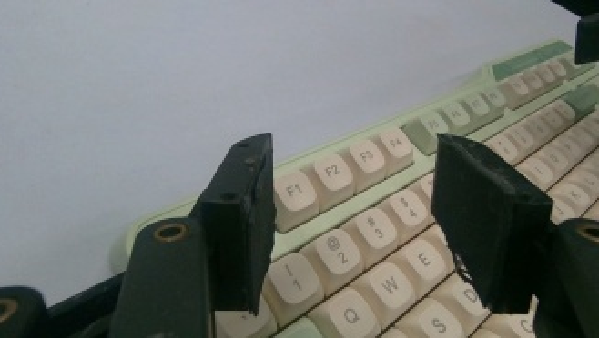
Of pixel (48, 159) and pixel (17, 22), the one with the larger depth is pixel (17, 22).
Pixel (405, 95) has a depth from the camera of 268 mm.
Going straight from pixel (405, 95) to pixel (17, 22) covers 243 mm.
